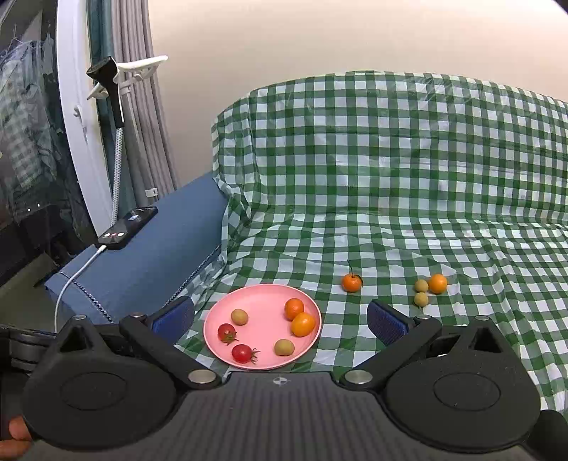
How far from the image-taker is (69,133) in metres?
0.823

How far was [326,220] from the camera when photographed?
29.05 inches

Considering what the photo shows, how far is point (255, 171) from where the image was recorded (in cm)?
75.7

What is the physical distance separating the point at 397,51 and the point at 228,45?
2.057 ft

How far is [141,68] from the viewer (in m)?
0.623

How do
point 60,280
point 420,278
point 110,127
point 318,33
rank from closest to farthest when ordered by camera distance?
point 60,280 < point 420,278 < point 318,33 < point 110,127

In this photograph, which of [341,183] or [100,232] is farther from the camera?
[100,232]

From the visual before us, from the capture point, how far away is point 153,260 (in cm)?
44.6

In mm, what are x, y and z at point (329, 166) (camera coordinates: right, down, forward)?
(138, -201, 724)

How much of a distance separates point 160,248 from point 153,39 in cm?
106.8

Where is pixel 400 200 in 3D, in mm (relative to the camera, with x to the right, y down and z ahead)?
(343, -104, 701)

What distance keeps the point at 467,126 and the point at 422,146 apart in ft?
0.541

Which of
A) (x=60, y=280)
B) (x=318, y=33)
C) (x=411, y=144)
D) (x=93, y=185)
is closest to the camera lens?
(x=60, y=280)

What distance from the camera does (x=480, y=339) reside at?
6.8 centimetres

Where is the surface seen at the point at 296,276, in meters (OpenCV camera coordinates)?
(0.033, 0.084, 0.566)

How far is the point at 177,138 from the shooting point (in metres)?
1.088

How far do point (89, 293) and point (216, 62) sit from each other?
960mm

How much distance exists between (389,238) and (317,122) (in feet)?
1.249

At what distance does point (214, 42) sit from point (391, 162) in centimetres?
82.1

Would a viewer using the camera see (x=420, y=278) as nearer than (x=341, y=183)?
Yes

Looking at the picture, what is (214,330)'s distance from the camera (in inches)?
16.88

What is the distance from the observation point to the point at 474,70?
0.594 meters
